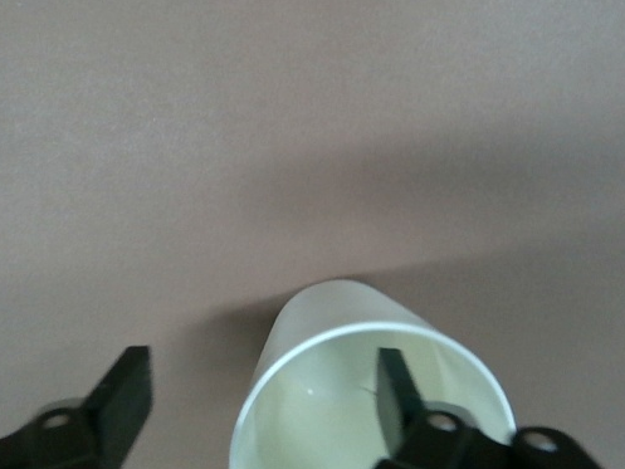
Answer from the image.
can u tell if the cup is left or right of gripper
A. right B. left
A
in gripper frame, up/down to the cup?
A. 3 centimeters down B. 3 centimeters up
A
